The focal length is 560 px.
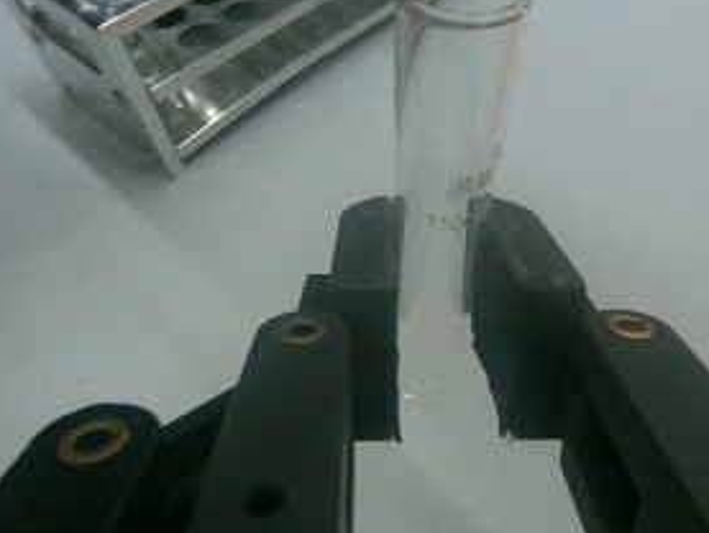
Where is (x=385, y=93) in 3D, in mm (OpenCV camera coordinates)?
(15, -84, 269)

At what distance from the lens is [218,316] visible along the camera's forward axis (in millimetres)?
205

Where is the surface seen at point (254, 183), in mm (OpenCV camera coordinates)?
(-42, -36, 242)

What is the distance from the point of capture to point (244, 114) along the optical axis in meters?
0.27

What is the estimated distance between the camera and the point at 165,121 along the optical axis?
234 millimetres

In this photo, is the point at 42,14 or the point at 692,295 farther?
the point at 42,14

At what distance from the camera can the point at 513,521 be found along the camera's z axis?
0.505ft

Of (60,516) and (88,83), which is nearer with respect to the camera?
(60,516)

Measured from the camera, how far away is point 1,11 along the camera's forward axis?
0.35m

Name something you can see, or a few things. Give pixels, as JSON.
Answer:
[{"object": "upright glass tube", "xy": [454, 149]}]

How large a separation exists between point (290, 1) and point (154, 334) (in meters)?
0.15

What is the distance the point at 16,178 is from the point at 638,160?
10.77 inches

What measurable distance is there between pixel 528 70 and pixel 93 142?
0.21m

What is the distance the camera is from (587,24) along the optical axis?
0.933 ft

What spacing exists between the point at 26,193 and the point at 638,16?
0.32 meters

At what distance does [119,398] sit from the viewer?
0.19 metres

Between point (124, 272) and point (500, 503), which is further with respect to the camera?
point (124, 272)

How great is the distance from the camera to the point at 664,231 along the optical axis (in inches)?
8.00
